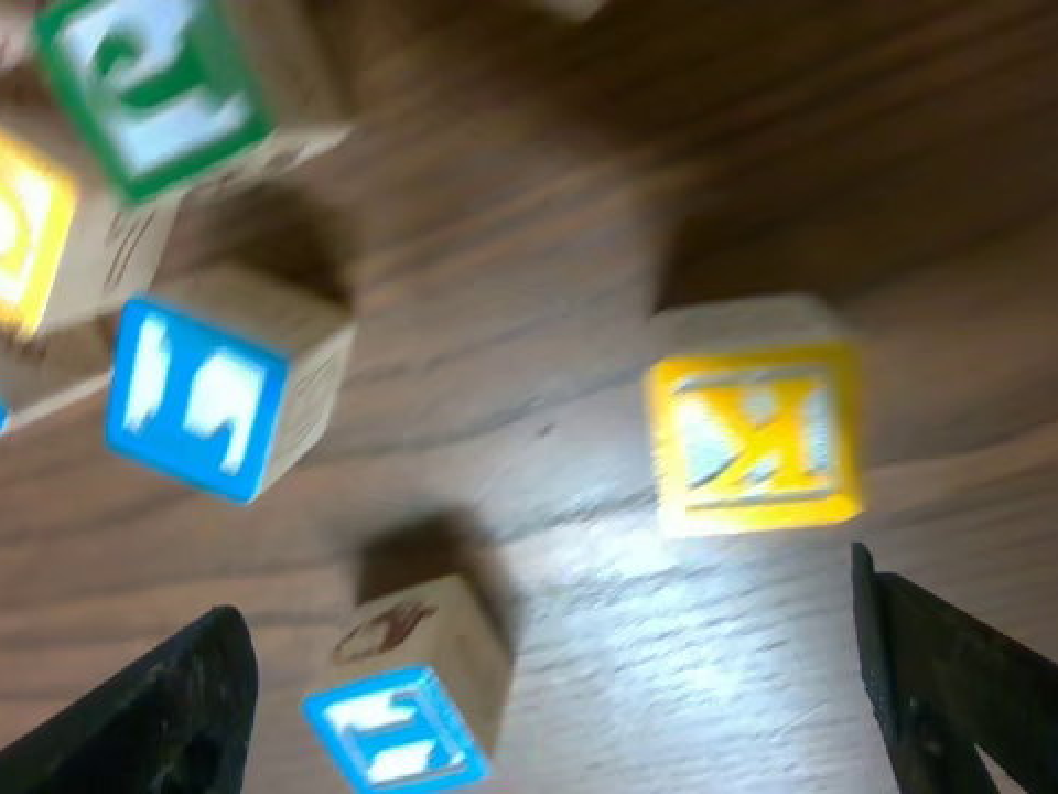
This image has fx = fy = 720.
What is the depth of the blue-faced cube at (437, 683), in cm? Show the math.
Real size ≈ 4.2 cm
Edges: (327, 750), (502, 644)
Size in pixels = sqrt((502 - 327)^2 + (750 - 644)^2) = 205 px
Depth = focal length * real size / size in pixels = 720 * 4.2 / 205 = 14.8 cm
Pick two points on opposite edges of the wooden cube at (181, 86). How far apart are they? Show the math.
Real size ≈ 4.3 cm
Edges: (66, 109), (328, 57)
Size in pixels = sqrt((328 - 66)^2 + (109 - 57)^2) = 267 px
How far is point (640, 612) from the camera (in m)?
0.16
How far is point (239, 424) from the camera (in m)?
0.12
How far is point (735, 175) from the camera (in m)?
0.12
